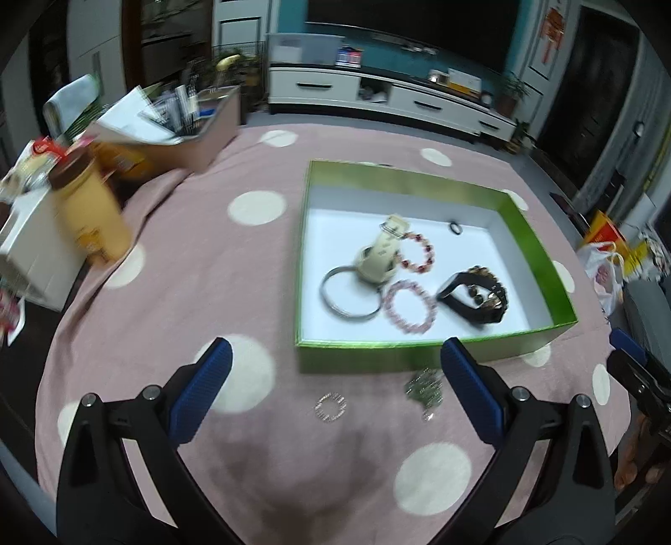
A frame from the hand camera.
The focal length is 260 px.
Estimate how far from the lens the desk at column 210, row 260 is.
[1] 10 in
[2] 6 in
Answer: 1
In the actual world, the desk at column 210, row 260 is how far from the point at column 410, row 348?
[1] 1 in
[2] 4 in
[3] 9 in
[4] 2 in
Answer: 3
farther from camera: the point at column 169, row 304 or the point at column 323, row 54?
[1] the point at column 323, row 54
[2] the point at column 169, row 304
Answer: 1
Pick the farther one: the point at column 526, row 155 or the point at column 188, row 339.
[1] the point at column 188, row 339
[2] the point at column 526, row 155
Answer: 2
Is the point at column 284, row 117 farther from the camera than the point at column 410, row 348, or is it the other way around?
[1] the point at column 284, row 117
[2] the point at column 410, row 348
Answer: 1
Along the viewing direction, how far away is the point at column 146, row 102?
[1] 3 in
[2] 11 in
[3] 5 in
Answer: 2
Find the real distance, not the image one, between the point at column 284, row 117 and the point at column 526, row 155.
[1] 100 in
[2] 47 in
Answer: 1
